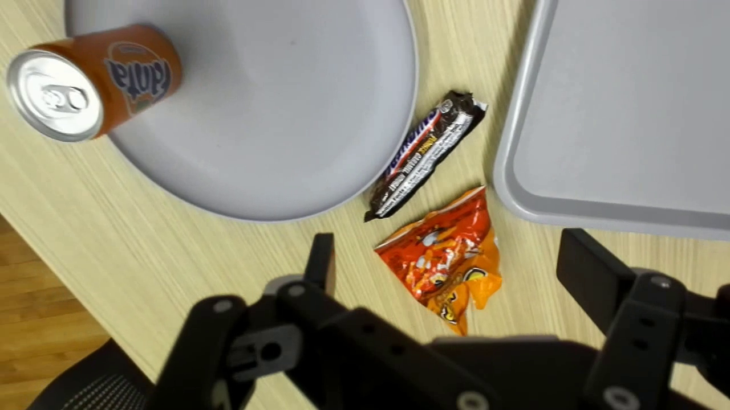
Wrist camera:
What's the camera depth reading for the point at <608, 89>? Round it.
0.33 m
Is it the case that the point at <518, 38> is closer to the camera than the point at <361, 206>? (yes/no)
yes
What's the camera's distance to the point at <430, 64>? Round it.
0.33 m
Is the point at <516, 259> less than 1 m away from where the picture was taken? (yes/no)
yes
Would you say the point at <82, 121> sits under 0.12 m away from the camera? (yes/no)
no
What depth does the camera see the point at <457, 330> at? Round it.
0.38 m
